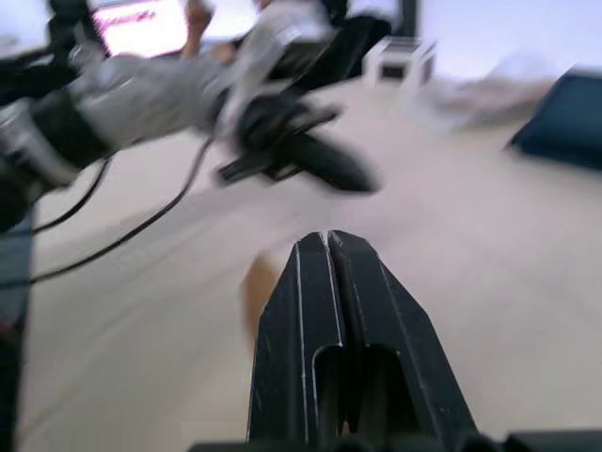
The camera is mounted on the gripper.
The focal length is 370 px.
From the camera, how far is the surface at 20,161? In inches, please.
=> Depth: 10.1 in.
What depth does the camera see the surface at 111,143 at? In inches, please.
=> Somewhere near 11.0 in.
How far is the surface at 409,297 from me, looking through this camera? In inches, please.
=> I'd estimate 2.8 in.
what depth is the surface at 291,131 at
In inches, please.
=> The surface at 291,131 sits about 9.8 in away.
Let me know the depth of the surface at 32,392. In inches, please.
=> It's 10.6 in away.
